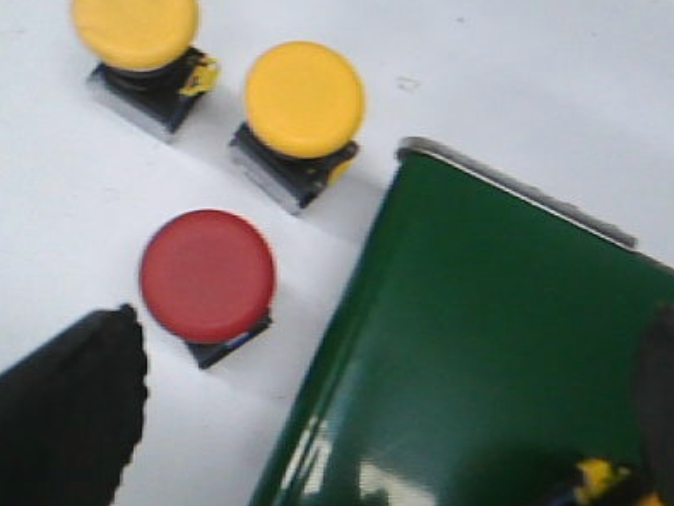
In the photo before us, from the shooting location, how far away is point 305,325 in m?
0.32

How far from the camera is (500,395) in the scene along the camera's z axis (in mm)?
253

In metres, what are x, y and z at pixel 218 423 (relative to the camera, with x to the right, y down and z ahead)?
(-0.041, 0.059, 0.306)

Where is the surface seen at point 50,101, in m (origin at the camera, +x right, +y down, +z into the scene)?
(-0.108, -0.057, 0.322)

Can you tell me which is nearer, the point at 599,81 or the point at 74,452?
the point at 74,452

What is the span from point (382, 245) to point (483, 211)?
0.03 metres

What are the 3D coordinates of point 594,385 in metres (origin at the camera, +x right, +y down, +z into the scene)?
(0.079, 0.040, 0.257)

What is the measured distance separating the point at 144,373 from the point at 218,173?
20.9cm

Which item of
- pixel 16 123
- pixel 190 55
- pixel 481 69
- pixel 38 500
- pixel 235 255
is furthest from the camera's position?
pixel 481 69

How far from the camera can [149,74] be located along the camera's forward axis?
271 mm

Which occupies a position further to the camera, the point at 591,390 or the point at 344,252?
the point at 344,252

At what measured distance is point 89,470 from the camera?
10.4cm

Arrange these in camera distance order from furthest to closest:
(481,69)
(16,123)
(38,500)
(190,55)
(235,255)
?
(481,69) > (16,123) > (190,55) > (235,255) > (38,500)

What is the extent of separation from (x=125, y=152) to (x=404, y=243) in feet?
0.41

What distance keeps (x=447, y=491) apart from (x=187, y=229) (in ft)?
0.34

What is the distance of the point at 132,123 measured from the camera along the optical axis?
1.057 feet

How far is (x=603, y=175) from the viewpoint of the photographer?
0.34 m

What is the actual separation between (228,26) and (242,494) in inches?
7.02

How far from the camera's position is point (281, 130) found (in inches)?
9.99

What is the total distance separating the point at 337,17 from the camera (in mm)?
344

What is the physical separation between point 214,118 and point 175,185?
3.1 centimetres

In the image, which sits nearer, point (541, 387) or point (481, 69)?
point (541, 387)

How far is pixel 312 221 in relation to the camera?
326 millimetres
